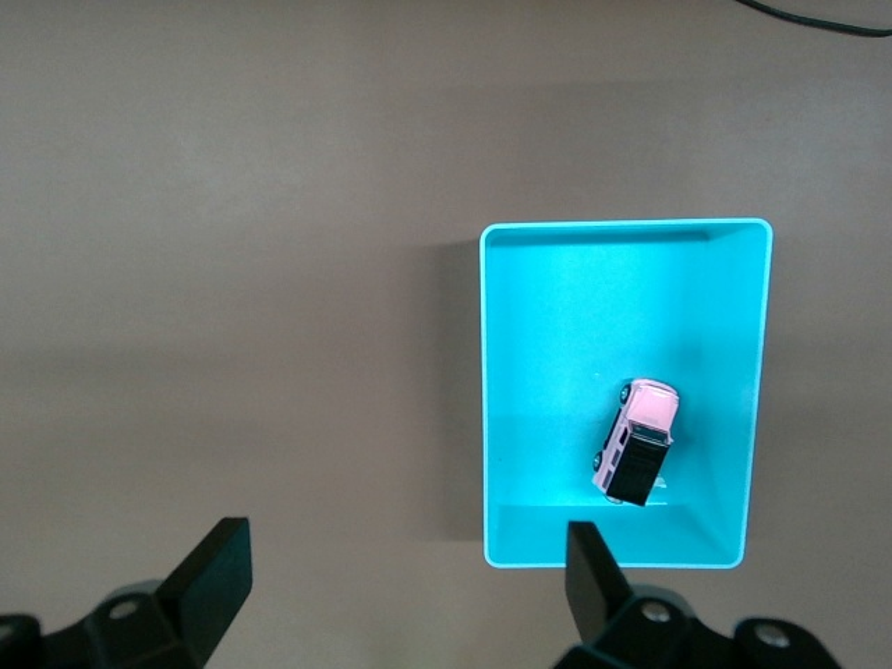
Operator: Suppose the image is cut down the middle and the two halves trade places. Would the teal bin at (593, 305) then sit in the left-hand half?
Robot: yes
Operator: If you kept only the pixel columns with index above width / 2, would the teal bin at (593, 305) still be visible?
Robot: yes
